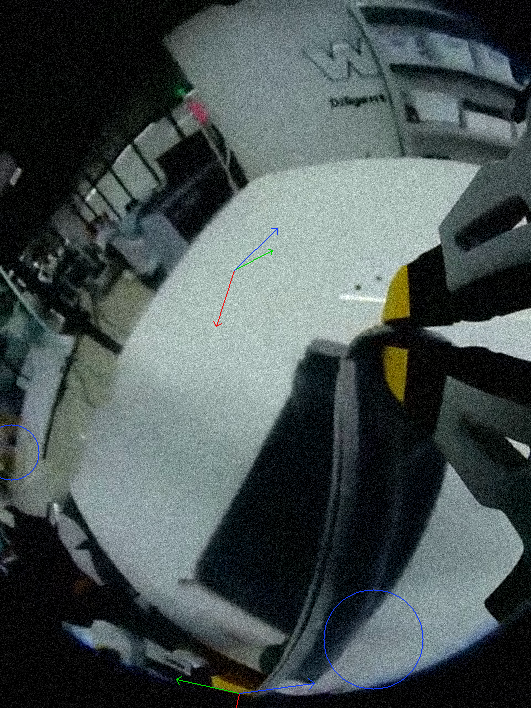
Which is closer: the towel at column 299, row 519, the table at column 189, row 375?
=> The towel.
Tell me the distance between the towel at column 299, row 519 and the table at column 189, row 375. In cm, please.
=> 25.2 cm.
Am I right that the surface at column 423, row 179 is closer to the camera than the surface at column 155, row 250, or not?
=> Yes.
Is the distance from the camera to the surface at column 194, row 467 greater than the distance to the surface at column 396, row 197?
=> No.
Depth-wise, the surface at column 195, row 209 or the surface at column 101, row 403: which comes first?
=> The surface at column 101, row 403.
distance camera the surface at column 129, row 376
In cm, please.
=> 40.7 cm.
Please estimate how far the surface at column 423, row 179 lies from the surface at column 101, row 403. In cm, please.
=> 93.0 cm.
